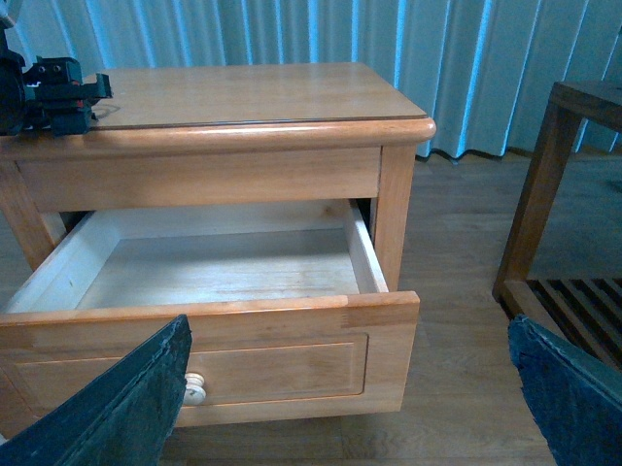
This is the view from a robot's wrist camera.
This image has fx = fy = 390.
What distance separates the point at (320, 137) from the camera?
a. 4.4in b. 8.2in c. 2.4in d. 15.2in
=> d
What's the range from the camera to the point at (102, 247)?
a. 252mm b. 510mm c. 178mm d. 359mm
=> b
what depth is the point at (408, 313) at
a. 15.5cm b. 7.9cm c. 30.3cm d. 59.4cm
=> c
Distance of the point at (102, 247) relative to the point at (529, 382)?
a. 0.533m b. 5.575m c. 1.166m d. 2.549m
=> a
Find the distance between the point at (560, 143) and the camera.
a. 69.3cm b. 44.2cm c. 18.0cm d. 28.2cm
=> a
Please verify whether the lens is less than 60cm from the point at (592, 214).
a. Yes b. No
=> b
